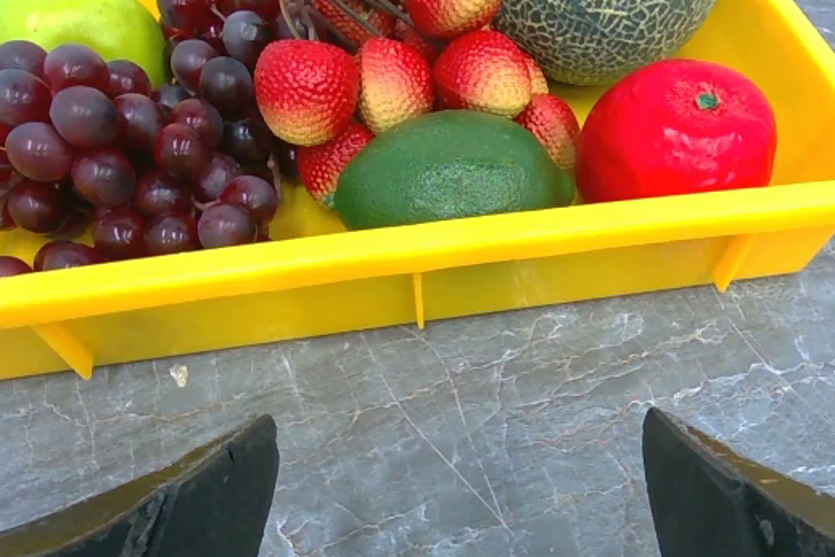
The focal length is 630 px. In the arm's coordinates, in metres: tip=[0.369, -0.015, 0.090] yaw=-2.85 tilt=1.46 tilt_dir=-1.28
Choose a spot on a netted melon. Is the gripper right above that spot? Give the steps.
Netted melon: pixel (592, 23)
Spot straight below the gripper: (460, 537)
Gap right in the image ≈ 0.057 m
Gap up in the image ≈ 0.198 m
Image right, in the arm's axes = (cos(yaw), sin(yaw)) = (cos(-2.85), sin(-2.85)) = (-0.958, -0.287)
Image up, in the arm's axes = (-sin(yaw), cos(yaw)) = (0.287, -0.958)
Move = gap right · image right + gap up · image up = 0.057 · (-0.958, -0.287) + 0.198 · (0.287, -0.958) = (0.002, -0.206) m
New position = tip + move = (0.369, -0.015) + (0.002, -0.206) = (0.371, -0.221) m
Distance to move = √(0.002² + (-0.206)²) = 0.206 m
Lined up (within 0.02 m)? 0.206 ≥ 0.02, so no
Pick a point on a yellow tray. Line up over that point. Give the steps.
Yellow tray: pixel (320, 280)
Spot straight below the gripper: (460, 537)
Gap right in the image ≈ -0.045 m
Gap up in the image ≈ 0.067 m
Image right, in the arm's axes = (cos(yaw), sin(yaw)) = (cos(-2.85), sin(-2.85)) = (-0.958, -0.287)
Image up, in the arm's axes = (-sin(yaw), cos(yaw)) = (0.287, -0.958)
Move = gap right · image right + gap up · image up = -0.045 · (-0.958, -0.287) + 0.067 · (0.287, -0.958) = (0.062, -0.051) m
New position = tip + move = (0.369, -0.015) + (0.062, -0.051) = (0.431, -0.066) m
Distance to move = √(0.062² + (-0.051)²) = 0.080 m
Lined up before moving (within 0.02 m)? 0.080 ≥ 0.02, so no
